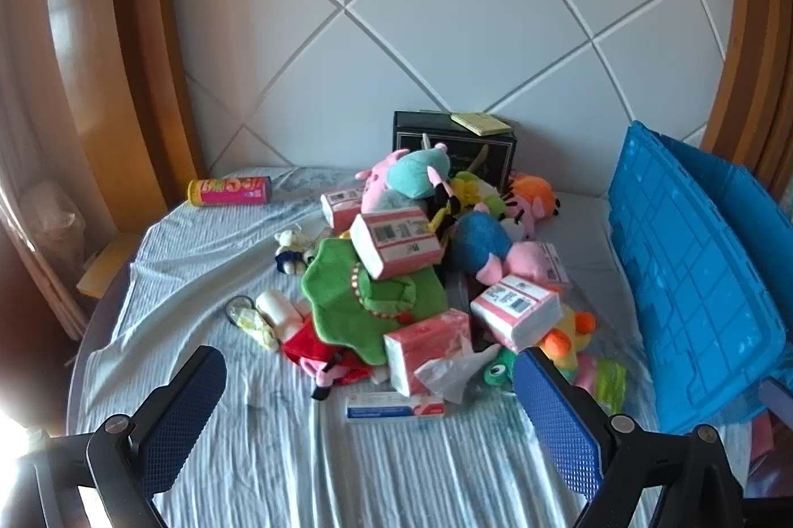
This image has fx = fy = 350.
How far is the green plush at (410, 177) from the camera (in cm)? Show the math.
Actual span ≈ 11.9 cm
Edge pixels: (387, 185), (450, 165)
Span in pixels = √((450 - 387)² + (185 - 165)²) = 66 px
Distance from the camera = focal length × actual span / span in pixels = 350 × 11.9 / 66 = 63.1 cm
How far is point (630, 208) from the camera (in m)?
0.564
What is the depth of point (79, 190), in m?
1.077
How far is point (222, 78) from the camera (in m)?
0.818
